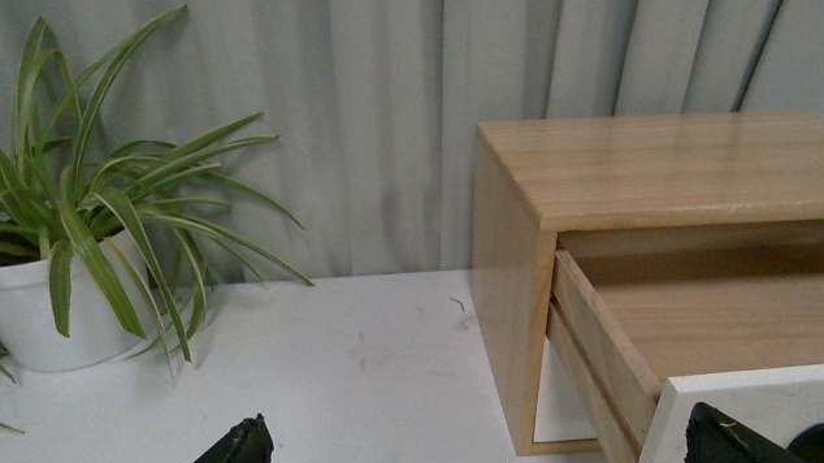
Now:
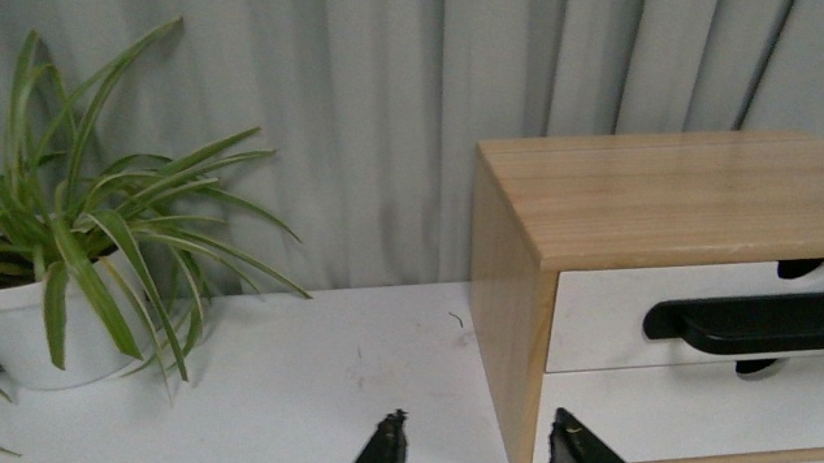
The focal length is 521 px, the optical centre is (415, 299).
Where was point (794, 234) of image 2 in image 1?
[792, 196]
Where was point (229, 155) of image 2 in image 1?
[232, 140]
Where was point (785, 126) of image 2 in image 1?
[783, 109]
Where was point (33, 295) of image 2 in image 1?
[38, 273]
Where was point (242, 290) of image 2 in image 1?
[245, 278]
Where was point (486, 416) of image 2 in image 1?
[488, 394]
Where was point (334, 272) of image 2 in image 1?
[336, 260]
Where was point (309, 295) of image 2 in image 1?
[312, 283]
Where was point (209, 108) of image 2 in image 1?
[213, 94]
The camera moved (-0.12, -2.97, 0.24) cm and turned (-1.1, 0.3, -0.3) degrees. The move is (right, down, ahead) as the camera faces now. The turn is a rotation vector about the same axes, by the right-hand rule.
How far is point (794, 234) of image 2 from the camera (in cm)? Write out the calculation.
Same point in image 1: (792, 196)
Lens distortion: small
Without the rotation = (792, 196) rotated by (1.1, -0.3, 0.3) degrees = (790, 188)
Disparity in y = 188 - 234 = -46 px
Pixels from centre = 188 - 299 = -111 px
Depth = (focal length * move down - pixels from centre * move ahead) / disparity = (521 * (-2.97) - (-111) * 0.24) / (-46) = (-1547.37 - (-26.64)) / (-46) = -1520.73 / (-46) = 33.1 cm
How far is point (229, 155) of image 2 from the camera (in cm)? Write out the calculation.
Same point in image 1: (232, 140)
Lens distortion: small
Without the rotation = (232, 140) rotated by (1.1, -0.3, 0.3) degrees = (229, 128)
Disparity in y = 128 - 155 = -27 px
Pixels from centre = 128 - 299 = -171 px
Depth = (focal length * move down - pixels from centre * move ahead) / disparity = (521 * (-2.97) - (-171) * 0.24) / (-27) = (-1547.37 - (-41.04)) / (-27) = -1506.33 / (-27) = 55.8 cm
